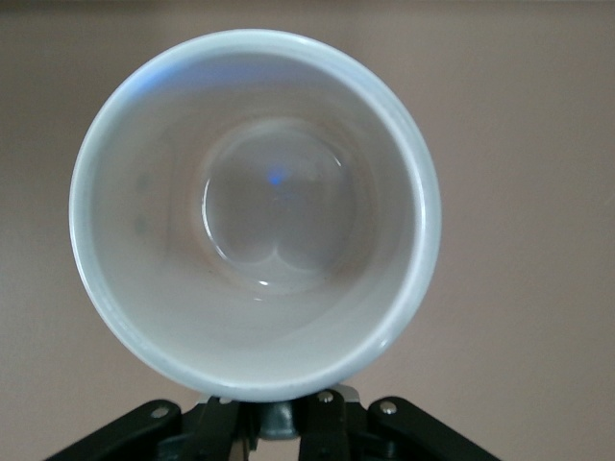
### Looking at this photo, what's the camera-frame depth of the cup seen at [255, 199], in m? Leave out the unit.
0.182

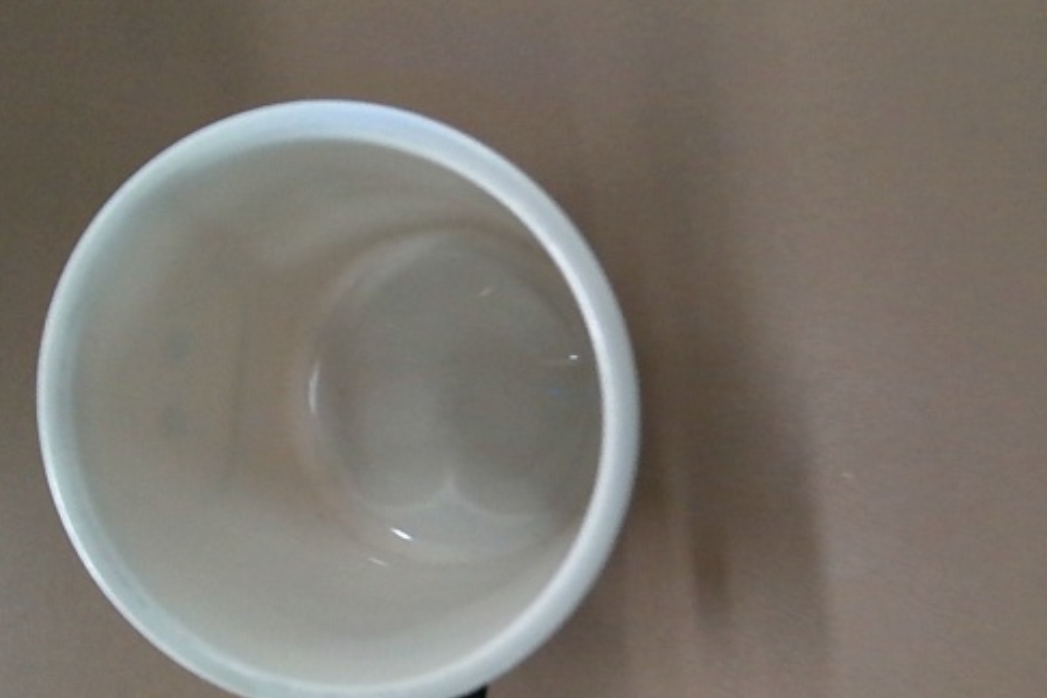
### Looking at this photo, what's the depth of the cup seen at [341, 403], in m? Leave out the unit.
0.217

